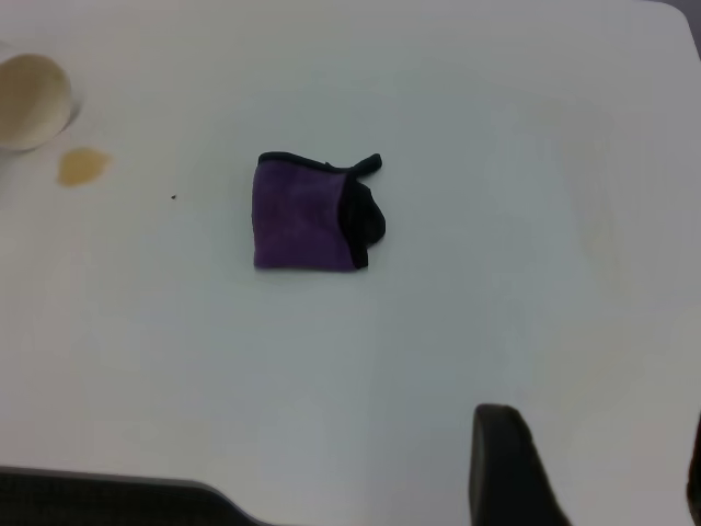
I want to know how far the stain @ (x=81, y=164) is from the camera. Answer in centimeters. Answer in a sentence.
The depth of the stain @ (x=81, y=164) is 60.7 centimeters.
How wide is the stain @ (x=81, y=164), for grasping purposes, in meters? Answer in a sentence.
To grasp the stain @ (x=81, y=164), the gripper must open about 0.042 meters.
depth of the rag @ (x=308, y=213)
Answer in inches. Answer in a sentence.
The camera is separated from the rag @ (x=308, y=213) by 22.4 inches.
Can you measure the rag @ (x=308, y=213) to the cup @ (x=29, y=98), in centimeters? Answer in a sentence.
The segment joining the rag @ (x=308, y=213) and the cup @ (x=29, y=98) has a length of 28.6 centimeters.
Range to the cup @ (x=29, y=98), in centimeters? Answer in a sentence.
The distance between the lens and the cup @ (x=29, y=98) is 62.0 centimeters.
